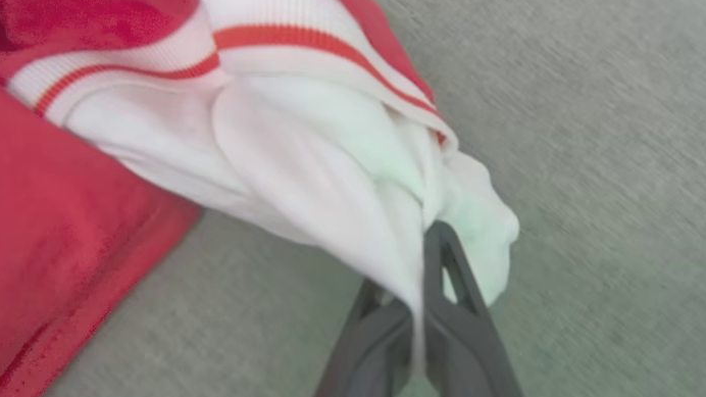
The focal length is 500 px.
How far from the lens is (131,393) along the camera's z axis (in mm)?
150

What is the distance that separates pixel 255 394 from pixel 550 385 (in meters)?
0.09

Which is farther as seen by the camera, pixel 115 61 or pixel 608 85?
pixel 608 85

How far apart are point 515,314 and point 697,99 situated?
0.398 ft

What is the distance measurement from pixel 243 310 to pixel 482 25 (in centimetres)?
13.4

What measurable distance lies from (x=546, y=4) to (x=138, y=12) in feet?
0.50

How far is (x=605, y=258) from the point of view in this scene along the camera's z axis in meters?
0.17

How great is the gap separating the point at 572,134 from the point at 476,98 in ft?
0.13

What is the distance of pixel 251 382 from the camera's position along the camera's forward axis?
153 mm

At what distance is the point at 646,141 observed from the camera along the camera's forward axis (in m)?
0.18

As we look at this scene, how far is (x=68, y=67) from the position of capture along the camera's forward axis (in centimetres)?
14.1

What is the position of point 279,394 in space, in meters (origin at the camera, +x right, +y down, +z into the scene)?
(-0.021, 0.055, 0.152)

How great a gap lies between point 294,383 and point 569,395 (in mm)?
85

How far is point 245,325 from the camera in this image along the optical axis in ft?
0.51

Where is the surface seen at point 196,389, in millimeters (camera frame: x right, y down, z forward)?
(-44, 53, 152)

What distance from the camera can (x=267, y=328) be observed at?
157 mm

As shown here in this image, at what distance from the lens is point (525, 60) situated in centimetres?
18.6

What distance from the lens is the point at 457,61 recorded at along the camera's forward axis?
183mm

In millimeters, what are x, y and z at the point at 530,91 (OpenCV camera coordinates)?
(67, -40, 183)
